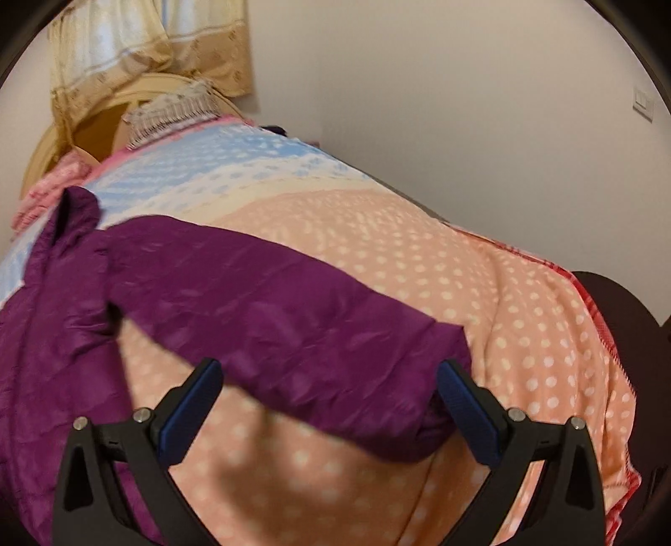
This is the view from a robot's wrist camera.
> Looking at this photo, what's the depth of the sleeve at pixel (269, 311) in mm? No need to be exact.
roughly 176 mm
